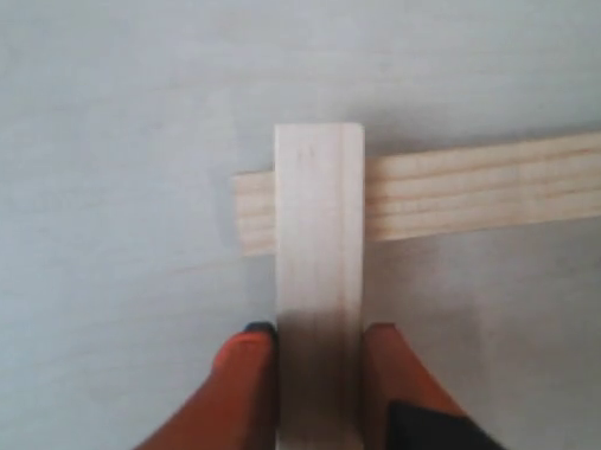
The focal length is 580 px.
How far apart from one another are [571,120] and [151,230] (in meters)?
0.103

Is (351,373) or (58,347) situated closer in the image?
(351,373)

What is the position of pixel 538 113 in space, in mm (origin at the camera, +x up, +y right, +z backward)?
(27, 57, -139)

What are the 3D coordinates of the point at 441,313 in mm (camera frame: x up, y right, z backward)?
(-21, 33, -138)

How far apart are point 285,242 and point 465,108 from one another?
5.8 cm

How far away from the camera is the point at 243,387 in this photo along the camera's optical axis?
0.090 meters

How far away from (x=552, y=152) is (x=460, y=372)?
55 millimetres

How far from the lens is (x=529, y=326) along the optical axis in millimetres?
141

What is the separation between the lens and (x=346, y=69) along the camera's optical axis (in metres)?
0.134

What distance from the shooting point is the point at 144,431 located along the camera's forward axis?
13.6 centimetres

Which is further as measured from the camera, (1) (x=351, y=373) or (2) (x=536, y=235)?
(2) (x=536, y=235)

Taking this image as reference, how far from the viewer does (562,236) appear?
0.139 m

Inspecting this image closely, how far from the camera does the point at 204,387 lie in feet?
0.296

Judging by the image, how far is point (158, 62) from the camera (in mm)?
131

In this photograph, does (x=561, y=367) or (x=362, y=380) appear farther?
(x=561, y=367)

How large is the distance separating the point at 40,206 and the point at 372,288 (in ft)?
0.251

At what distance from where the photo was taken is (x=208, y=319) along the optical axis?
0.444ft

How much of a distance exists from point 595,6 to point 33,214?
0.139m

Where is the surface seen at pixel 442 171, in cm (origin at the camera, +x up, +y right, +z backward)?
(1.1, 3.0, -12.1)

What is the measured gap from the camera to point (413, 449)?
0.074 metres
